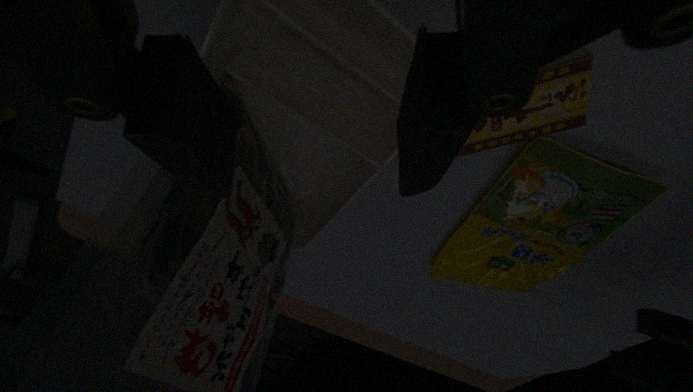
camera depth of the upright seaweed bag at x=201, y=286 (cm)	19.5
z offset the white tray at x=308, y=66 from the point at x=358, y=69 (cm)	5.4
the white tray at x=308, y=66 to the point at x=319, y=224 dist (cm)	14.0
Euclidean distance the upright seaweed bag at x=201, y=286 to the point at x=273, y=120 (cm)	16.4
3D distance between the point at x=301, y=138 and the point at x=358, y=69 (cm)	11.0
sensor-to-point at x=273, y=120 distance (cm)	31.0
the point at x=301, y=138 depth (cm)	32.2
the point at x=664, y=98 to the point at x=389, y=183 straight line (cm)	24.1
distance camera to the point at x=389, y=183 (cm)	35.6
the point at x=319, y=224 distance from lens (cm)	33.4
